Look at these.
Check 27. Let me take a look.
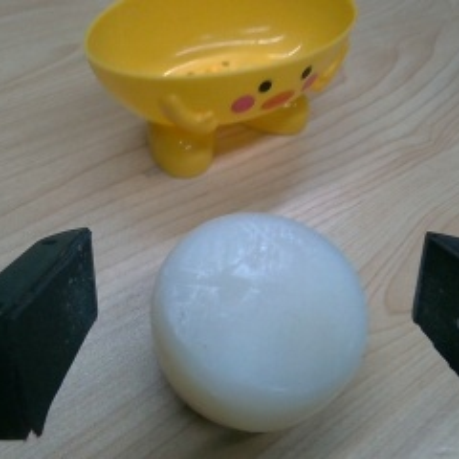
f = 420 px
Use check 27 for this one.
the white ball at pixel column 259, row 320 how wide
0.061 m
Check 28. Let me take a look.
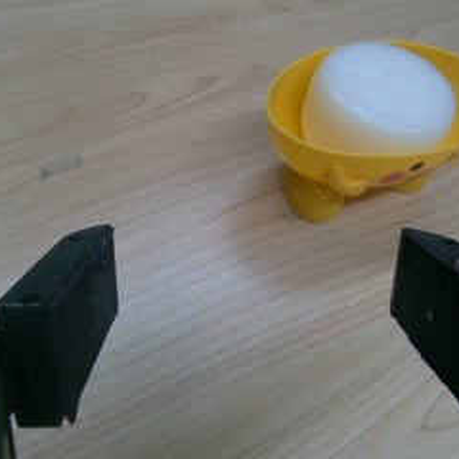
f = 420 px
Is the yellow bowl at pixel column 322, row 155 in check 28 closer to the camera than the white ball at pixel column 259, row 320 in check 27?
no
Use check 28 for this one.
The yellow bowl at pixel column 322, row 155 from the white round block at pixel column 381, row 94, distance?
0.039 m
